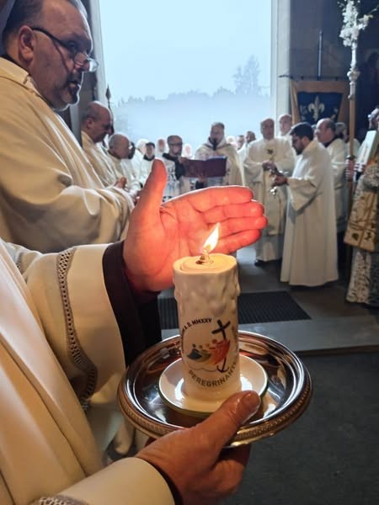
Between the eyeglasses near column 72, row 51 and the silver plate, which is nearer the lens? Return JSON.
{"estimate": "silver plate"}

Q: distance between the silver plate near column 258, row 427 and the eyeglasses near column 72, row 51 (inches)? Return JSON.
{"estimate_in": 27.9}

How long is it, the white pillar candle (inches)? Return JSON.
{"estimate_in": 6.9}

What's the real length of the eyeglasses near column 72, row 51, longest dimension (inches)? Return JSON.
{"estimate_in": 5.4}

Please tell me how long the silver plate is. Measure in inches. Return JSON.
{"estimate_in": 9.3}

